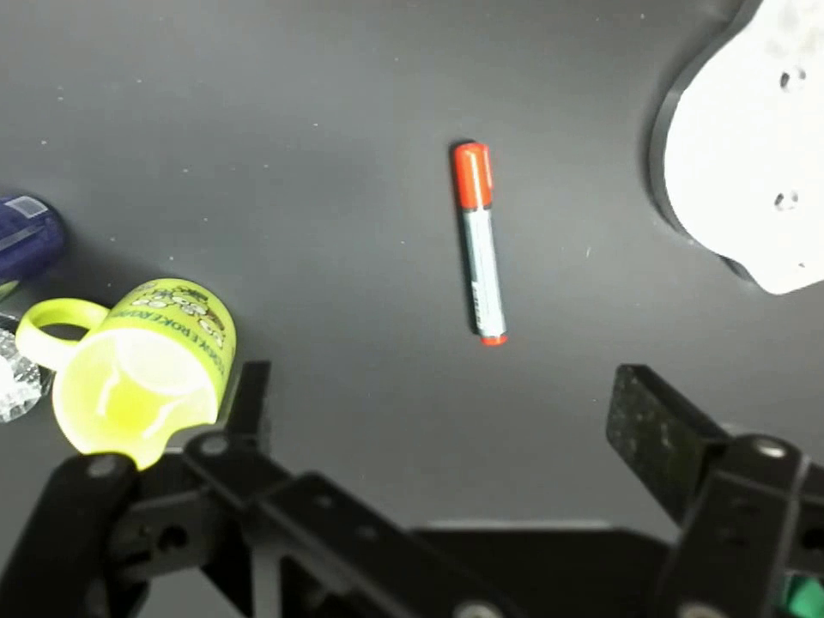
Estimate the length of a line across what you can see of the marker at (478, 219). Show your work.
Actual size ≈ 13.3 cm
Endpoints: (470, 142), (492, 345)
Size in pixels = √((492 - 470)² + (345 - 142)²) = 204 px
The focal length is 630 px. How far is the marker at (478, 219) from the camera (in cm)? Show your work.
Distance from the camera = focal length · actual size / size in pixels = 630 · 13.3 / 204 = 41.1 cm
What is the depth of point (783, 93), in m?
0.364
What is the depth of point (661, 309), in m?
0.429
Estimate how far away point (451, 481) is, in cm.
47.3
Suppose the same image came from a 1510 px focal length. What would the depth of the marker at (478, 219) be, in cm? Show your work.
Distance from the camera = focal length · actual size / size in pixels = 1510 · 13.3 / 204 = 98.4 cm
